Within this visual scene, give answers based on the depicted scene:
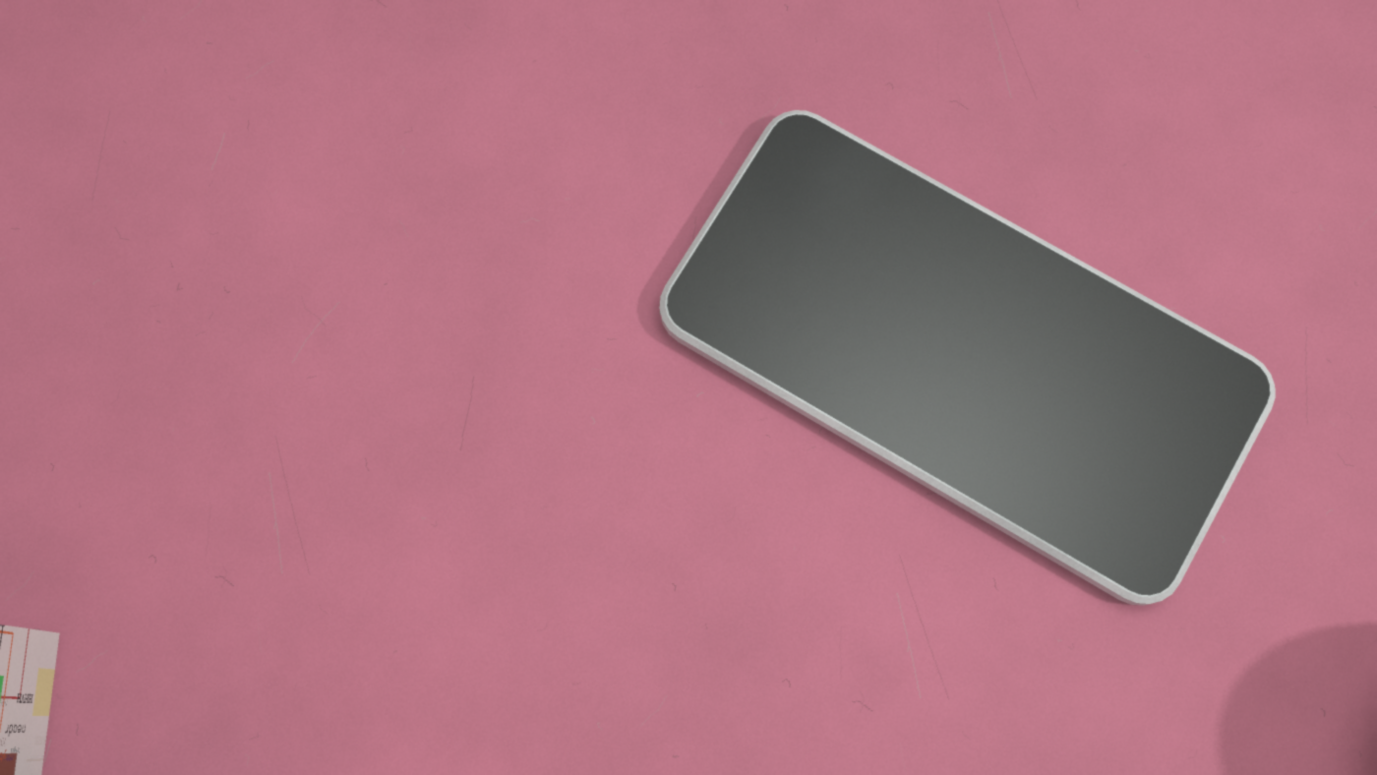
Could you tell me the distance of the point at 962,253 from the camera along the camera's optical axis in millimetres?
383

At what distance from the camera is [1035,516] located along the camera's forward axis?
0.367 m

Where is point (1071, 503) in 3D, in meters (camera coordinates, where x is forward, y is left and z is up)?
(0.368, -0.099, -0.030)

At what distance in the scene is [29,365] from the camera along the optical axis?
1.265 ft

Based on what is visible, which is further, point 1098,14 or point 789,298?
point 1098,14

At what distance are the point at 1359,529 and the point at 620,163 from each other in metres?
0.221

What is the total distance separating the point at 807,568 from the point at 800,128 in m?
0.120

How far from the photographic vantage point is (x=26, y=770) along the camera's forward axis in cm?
35.2

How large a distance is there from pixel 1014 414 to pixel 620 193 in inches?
4.85

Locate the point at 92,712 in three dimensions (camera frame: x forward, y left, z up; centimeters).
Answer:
(36.4, 15.2, -8.3)

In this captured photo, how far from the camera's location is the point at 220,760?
362 millimetres

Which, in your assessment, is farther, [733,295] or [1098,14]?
[1098,14]

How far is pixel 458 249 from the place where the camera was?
393 millimetres

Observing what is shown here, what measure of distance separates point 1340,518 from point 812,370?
144mm

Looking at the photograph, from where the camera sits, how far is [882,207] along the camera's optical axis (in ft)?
1.268

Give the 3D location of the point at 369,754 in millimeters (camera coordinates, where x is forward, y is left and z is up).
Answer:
(362, 81, -93)

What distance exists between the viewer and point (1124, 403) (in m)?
0.374

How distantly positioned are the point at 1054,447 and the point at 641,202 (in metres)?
0.130

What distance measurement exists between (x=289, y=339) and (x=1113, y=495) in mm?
223

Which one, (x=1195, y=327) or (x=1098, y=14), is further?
(x=1098, y=14)

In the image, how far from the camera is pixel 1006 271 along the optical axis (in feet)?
1.253
